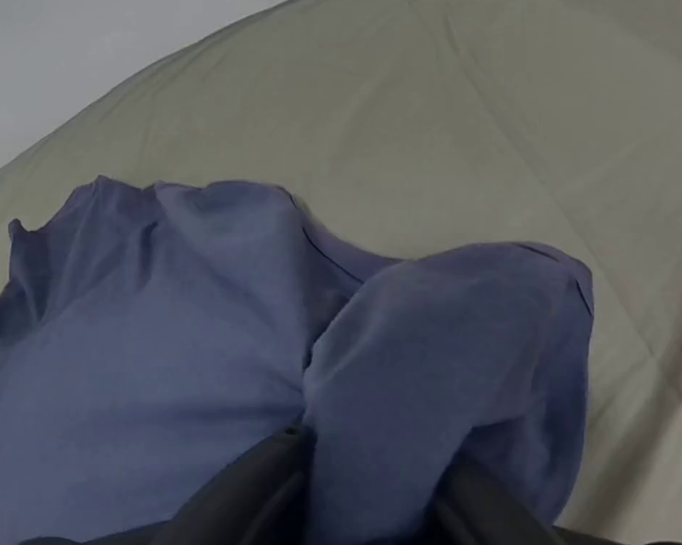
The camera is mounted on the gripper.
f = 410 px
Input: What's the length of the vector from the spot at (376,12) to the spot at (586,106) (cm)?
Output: Approx. 35.5 cm.
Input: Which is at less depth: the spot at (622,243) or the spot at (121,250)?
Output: The spot at (622,243).
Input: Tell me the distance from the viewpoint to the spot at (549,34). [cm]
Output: Approx. 30.0 cm.
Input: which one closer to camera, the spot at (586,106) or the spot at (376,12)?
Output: The spot at (586,106).
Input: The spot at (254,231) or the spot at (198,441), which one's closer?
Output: The spot at (198,441).
